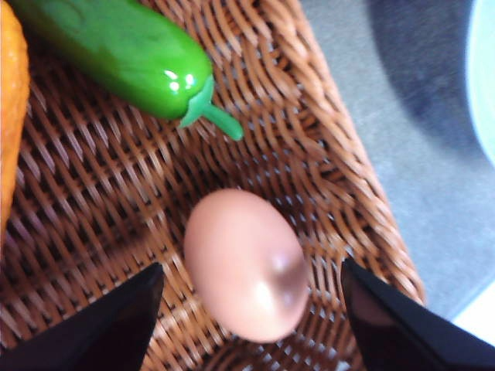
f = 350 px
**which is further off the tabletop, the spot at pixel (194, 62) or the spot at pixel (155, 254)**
It's the spot at pixel (194, 62).

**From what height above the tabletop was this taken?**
The camera is at 16.9 centimeters.

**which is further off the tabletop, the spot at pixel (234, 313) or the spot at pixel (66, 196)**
The spot at pixel (234, 313) is higher.

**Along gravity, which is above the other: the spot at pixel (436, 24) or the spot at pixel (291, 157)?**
The spot at pixel (291, 157) is higher.

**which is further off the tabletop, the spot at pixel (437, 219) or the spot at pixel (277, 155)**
It's the spot at pixel (277, 155).

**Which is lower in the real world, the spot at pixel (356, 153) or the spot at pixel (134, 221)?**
The spot at pixel (134, 221) is lower.

